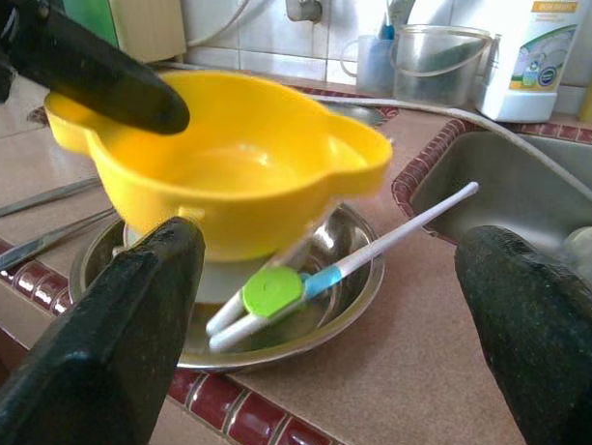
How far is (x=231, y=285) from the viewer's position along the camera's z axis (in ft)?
0.615

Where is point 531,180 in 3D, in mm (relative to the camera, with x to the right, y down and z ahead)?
(300, -54, 490)

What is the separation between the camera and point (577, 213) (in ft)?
1.577

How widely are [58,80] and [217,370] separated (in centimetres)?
13.0

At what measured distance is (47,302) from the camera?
0.675 feet

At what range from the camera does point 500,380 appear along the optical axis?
80 mm

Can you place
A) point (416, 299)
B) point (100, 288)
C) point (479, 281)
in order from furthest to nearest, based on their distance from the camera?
1. point (416, 299)
2. point (479, 281)
3. point (100, 288)

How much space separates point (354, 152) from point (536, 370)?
0.515ft

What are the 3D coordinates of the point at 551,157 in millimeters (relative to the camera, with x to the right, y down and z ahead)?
(315, -80, 472)

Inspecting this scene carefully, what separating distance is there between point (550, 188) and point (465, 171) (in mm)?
104

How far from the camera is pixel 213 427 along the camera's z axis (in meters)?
0.151

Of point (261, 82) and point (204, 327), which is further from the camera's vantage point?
point (261, 82)

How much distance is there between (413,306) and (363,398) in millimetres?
61

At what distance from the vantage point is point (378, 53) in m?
0.555

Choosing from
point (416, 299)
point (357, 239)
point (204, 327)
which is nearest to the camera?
point (204, 327)

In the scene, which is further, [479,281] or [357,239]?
[357,239]

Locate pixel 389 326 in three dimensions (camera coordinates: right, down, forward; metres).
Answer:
(0.045, 0.049, 0.186)

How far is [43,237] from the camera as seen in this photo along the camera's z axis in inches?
9.55

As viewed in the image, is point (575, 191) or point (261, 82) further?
point (575, 191)

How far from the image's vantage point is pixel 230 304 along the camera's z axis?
175mm

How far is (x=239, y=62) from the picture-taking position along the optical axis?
76.1 cm

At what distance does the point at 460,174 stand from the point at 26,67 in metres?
0.481

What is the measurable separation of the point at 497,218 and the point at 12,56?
548 millimetres
